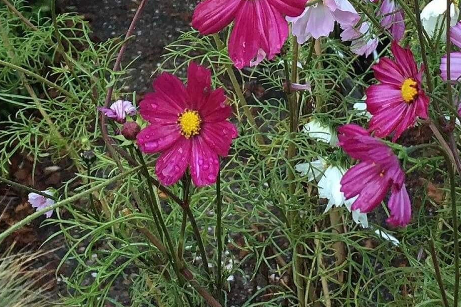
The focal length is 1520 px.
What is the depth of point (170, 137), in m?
0.749
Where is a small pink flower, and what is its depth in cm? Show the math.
Pixel: (187, 127)
Endpoints: (188, 63), (195, 185)
Span in pixels = √((195 - 188)² + (185 - 63)²) = 122 px
True span ≈ 6.0 cm
Distance = focal length · true span / span in pixels = 1520 · 6.0 / 122 = 74.8 cm
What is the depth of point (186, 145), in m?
0.747
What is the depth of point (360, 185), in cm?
82.2
